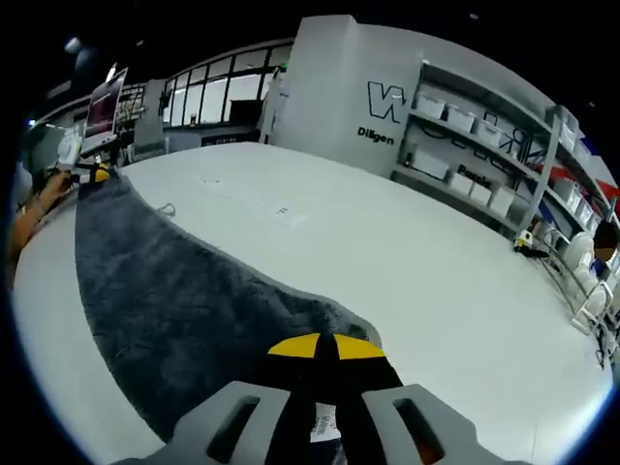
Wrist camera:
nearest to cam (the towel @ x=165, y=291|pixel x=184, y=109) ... towel @ x=165, y=291
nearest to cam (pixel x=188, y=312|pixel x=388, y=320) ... pixel x=188, y=312
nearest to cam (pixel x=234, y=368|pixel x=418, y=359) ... pixel x=234, y=368
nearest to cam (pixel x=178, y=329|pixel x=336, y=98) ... pixel x=178, y=329
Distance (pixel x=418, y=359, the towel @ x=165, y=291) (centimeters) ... 25.2
